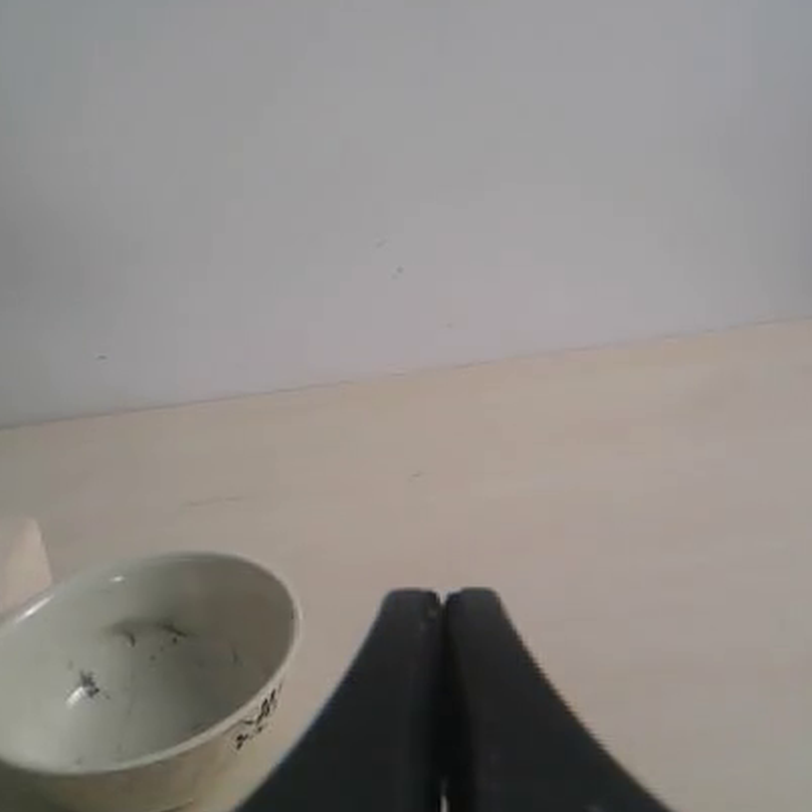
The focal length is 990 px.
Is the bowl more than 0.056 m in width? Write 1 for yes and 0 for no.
1
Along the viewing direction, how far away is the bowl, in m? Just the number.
0.424
